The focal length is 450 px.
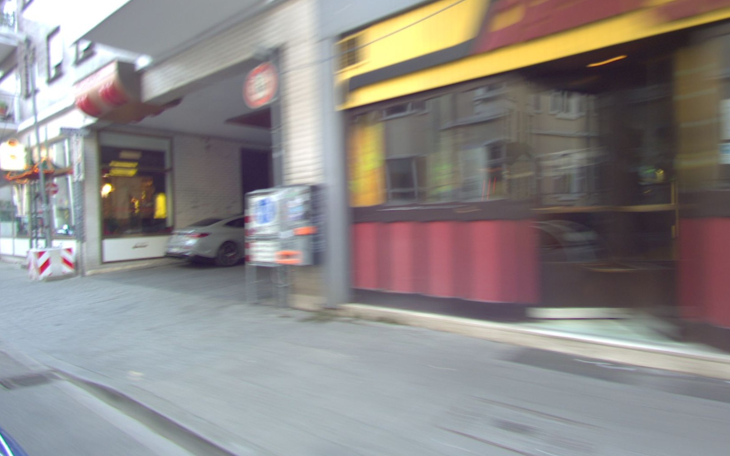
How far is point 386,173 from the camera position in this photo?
5.59m

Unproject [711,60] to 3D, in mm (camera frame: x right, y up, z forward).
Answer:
(2733, 1283, 3563)

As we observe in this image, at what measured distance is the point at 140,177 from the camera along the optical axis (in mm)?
13283

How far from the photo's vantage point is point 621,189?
15.1ft

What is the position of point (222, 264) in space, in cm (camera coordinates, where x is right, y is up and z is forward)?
(-378, -95, 1199)

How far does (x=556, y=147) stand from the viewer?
29.2 ft

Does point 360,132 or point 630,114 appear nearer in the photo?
point 630,114

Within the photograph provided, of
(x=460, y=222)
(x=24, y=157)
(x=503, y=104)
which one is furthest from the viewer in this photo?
(x=24, y=157)

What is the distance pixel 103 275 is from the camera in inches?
460

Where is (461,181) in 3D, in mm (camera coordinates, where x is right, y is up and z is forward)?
(1043, 492, 4878)

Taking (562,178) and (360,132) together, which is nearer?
(360,132)

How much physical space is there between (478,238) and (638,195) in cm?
161

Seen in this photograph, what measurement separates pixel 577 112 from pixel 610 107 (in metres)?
1.03

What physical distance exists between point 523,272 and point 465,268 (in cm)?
60

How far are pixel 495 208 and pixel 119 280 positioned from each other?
9.51m

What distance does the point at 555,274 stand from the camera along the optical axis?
4648mm

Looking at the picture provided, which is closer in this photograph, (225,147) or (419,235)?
(419,235)

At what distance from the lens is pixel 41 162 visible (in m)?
13.3

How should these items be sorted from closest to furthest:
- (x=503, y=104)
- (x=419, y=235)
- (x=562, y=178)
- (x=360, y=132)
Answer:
1. (x=503, y=104)
2. (x=419, y=235)
3. (x=360, y=132)
4. (x=562, y=178)

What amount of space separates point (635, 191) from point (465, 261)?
179 centimetres

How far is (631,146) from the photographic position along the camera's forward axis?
14.8 ft

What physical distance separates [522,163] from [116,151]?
1190cm

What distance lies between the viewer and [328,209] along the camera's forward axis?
5.94 meters
